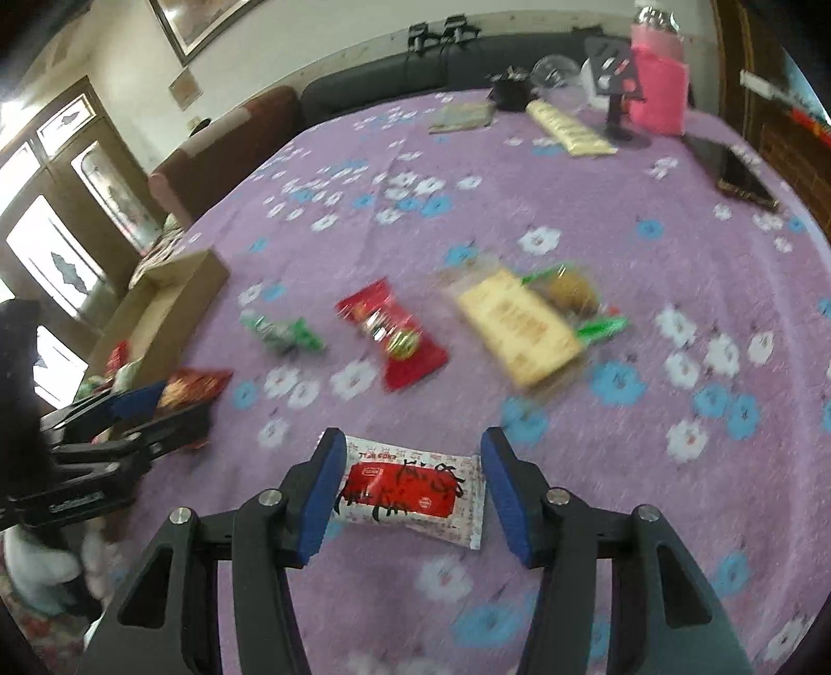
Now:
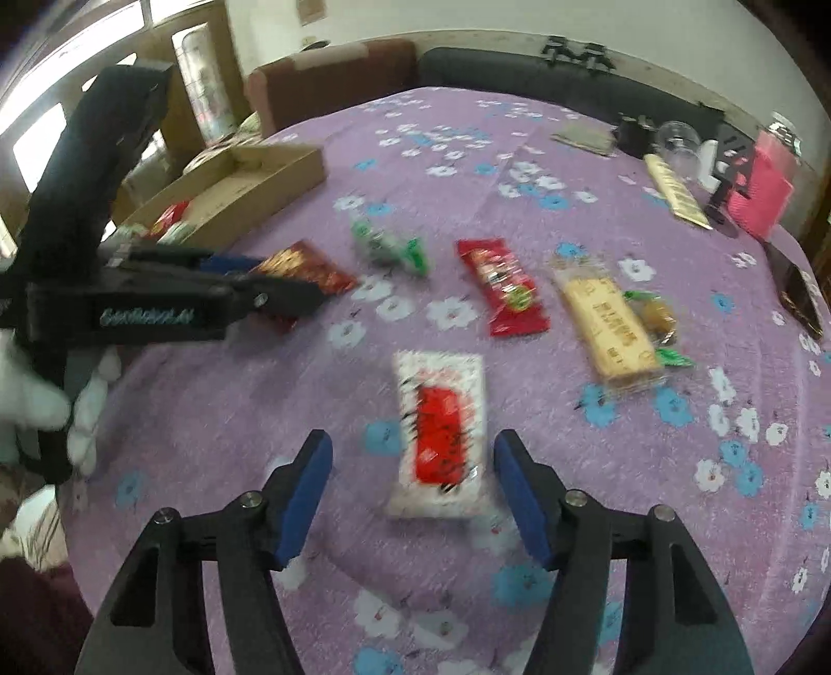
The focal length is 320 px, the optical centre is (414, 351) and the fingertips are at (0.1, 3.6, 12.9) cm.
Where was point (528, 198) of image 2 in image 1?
[409, 215]
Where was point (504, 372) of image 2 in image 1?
[413, 423]
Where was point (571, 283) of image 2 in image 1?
[462, 296]
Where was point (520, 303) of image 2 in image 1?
[406, 348]
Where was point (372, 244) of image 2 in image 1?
[266, 338]
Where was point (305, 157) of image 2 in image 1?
[201, 262]
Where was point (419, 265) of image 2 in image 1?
[312, 343]
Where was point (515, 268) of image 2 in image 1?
[395, 310]
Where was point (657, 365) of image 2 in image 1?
[581, 347]
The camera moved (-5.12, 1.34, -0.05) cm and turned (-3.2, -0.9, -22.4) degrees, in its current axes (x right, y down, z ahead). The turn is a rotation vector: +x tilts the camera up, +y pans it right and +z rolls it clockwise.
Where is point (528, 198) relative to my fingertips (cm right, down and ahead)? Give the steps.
Match in image 1: (409, 215)
Lens distortion: too large to triangulate
Estimated depth ≈ 23.3 cm
Right of the camera ≈ 9.6 cm
Down from the camera ≈ -12.8 cm
From the fingertips = (right, down, depth) − fingertips = (9.6, -12.8, 23.3) − (0.1, 3.6, 12.9) = (9.5, -16.4, 10.4) cm
Between the fingers? no
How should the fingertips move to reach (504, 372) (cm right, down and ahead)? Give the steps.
Match in image 1: (413, 423)
Lens distortion: small
With the camera's turn undone = (413, 423) rotated by (3.2, 0.9, 22.4) degrees = (394, 400)
Parallax in x = 394 − 504 = -110 px
Pixels from centre = 394 − 414 = -20 px
Depth = (focal length × move right − pixels from centre × move ahead) / parallax = (320 × (-5.12) − (-20) × (-0.05)) / (-110) = (-1638.4 − 1) / (-110) = -1639.4 / (-110) = 14.9 cm
Right of the camera = (x − centre x) × depth / focal length = (504 − 414) × 14.9 / 320 = 4.2 cm
Down from the camera = (y − centre y) × depth / focal length = (372 − 351) × 14.9 / 320 = 1.0 cm
From the fingertips = (right, down, depth) − fingertips = (4.2, 1.0, 14.9) − (0.1, 3.6, 12.9) = (4.1, -2.6, 2.0) cm
Between the fingers? no
